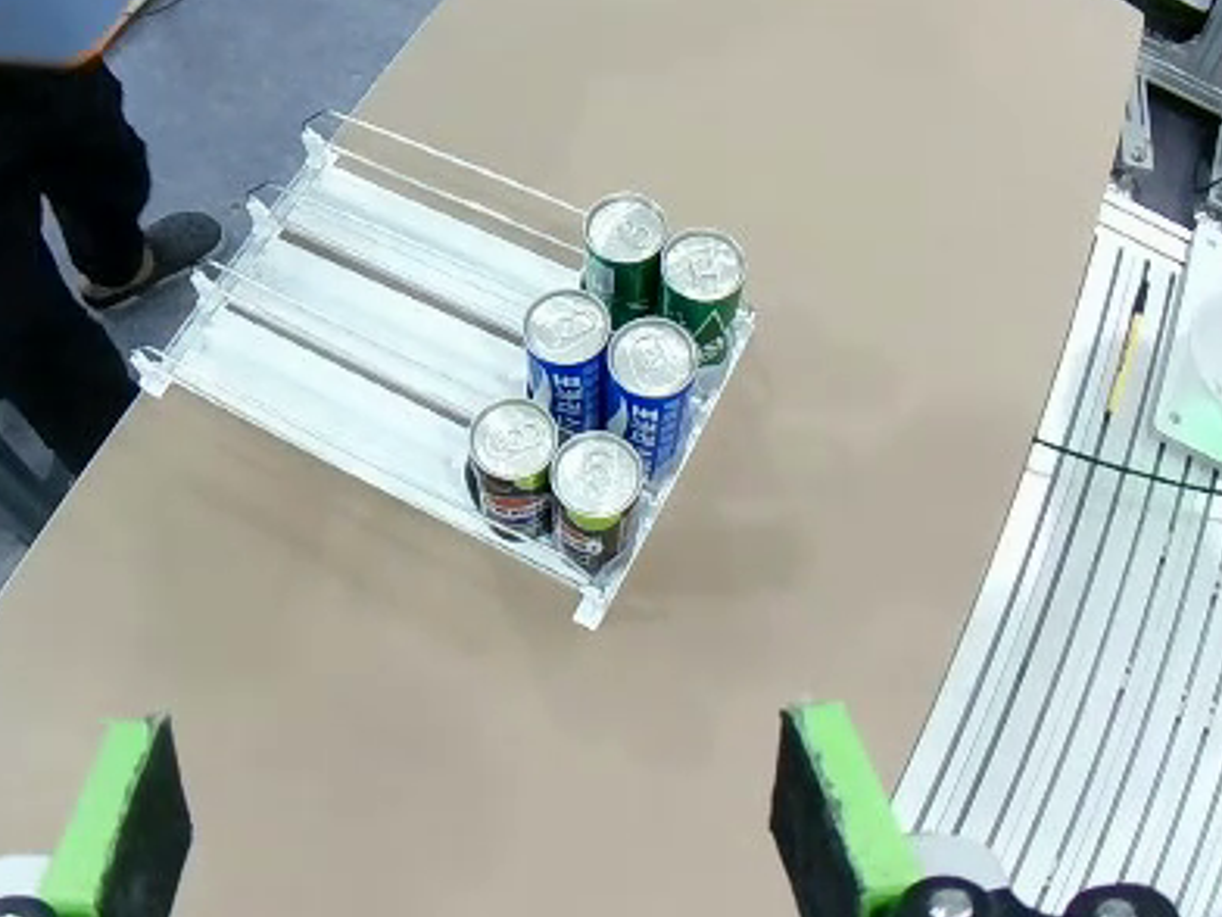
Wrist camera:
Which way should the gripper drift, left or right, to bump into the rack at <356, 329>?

left

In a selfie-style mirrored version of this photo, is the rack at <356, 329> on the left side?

no

